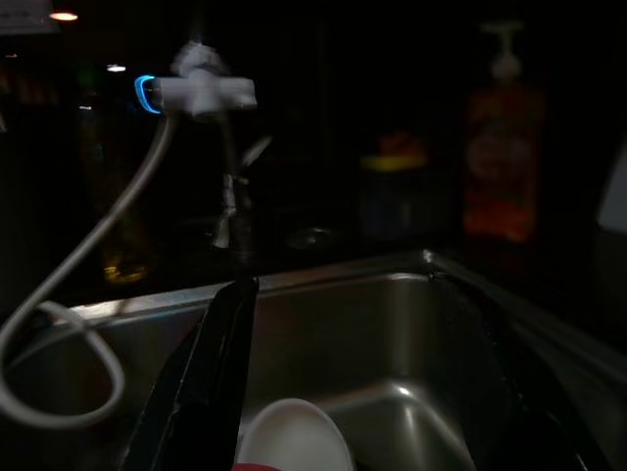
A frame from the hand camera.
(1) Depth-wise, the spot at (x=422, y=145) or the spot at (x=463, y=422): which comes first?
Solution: spot at (x=463, y=422)
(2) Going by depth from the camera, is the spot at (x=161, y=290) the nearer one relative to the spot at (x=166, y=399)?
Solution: no
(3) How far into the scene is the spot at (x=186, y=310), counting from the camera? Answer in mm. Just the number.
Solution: 490
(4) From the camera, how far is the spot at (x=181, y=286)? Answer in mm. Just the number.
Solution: 510
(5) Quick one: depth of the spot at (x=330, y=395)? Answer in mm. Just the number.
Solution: 546
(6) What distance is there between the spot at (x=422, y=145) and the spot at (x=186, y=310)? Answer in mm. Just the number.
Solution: 385
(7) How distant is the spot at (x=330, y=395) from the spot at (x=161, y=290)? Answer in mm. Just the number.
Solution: 269
